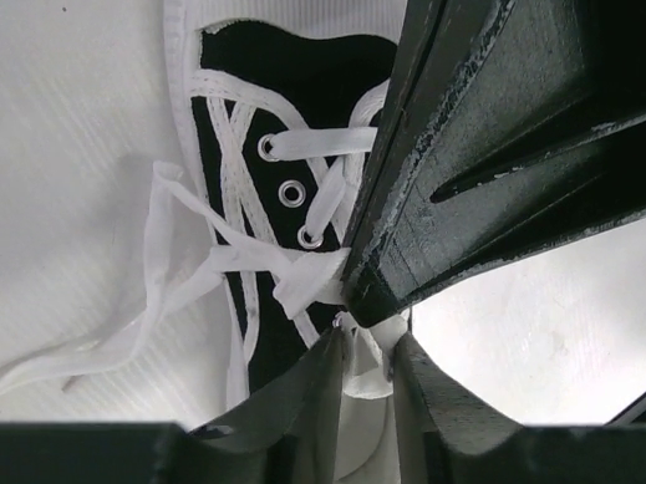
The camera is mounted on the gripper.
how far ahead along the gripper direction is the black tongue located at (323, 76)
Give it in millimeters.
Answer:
75 mm
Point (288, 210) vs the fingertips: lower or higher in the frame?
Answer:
higher
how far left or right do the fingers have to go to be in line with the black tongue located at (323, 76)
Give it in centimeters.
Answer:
1.5 cm to the left
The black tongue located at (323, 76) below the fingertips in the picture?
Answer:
no
